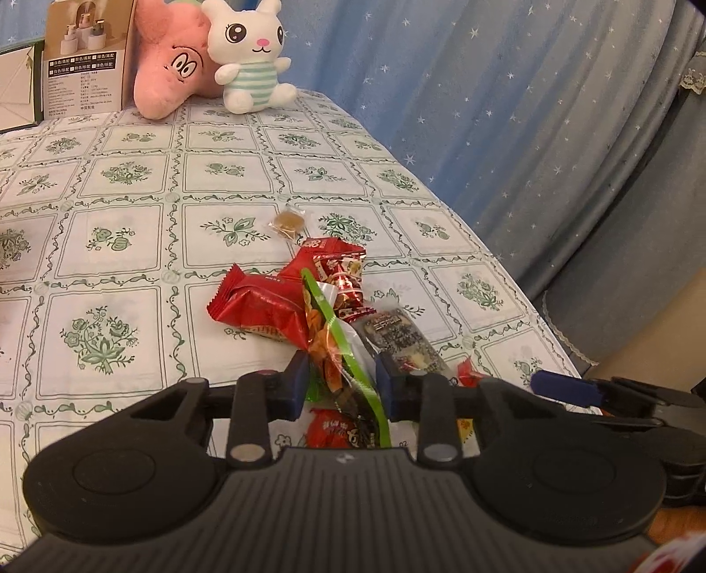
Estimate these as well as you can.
camera distance difference pixel column 332, row 65 vs pixel column 165, row 283: 0.418 m
camera distance difference pixel column 458, row 34 vs pixel column 464, row 295: 0.287 m
camera distance difference pixel column 531, row 253 vs pixel column 131, row 381: 0.868 m
pixel column 162, row 388 camera depth: 0.148 m
